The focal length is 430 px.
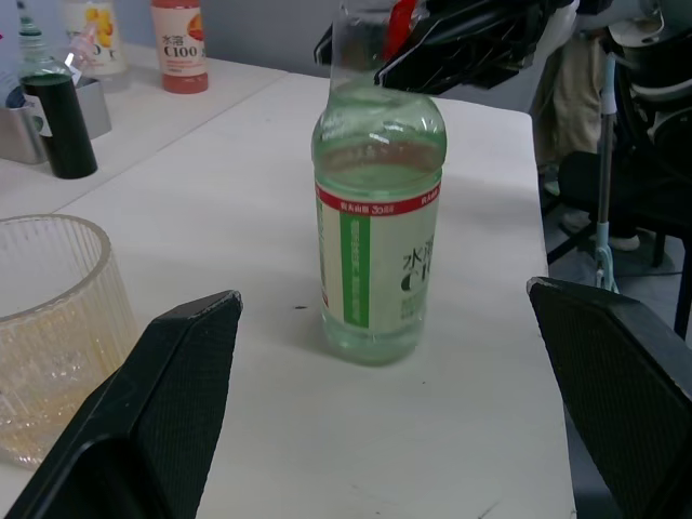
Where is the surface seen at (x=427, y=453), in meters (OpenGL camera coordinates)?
(0.042, -0.095, -0.207)

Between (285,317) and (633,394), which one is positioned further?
(285,317)

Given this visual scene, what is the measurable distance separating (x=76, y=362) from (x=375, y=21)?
17.0 cm

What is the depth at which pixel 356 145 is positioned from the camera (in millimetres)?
177

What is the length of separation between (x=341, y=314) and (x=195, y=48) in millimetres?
506

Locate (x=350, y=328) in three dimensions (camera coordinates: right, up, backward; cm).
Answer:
(0.5, -3.7, -23.0)

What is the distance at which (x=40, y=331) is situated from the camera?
14.5cm

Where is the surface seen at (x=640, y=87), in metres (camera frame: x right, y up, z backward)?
(0.209, 0.121, -0.294)

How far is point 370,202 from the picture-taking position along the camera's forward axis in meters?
0.188

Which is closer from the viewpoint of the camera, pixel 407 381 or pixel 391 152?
pixel 391 152

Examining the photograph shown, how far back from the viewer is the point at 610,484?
71 mm

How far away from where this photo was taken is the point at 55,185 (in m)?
0.378

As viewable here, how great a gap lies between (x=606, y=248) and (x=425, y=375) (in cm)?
105.1

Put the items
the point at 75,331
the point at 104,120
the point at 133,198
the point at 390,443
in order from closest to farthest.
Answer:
the point at 75,331 < the point at 390,443 < the point at 133,198 < the point at 104,120

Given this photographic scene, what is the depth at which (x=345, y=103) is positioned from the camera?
0.176 metres

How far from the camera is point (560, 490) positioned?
0.197 meters

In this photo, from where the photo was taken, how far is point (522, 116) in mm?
628

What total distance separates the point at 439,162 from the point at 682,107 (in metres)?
0.229

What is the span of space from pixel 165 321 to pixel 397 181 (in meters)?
0.129

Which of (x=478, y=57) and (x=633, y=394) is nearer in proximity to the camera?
(x=633, y=394)

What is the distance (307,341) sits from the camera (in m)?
0.258

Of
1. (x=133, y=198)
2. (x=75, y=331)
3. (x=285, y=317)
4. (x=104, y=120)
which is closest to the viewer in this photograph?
(x=75, y=331)
